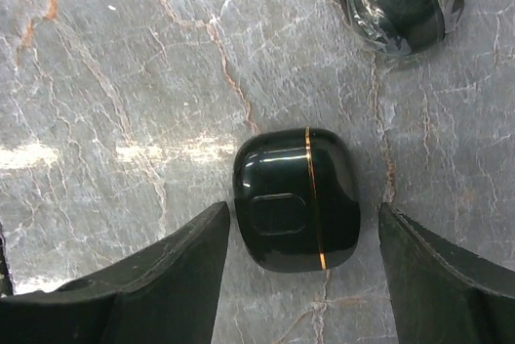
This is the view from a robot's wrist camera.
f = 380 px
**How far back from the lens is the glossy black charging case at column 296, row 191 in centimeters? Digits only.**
12.9

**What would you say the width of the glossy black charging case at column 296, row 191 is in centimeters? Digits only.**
4.2

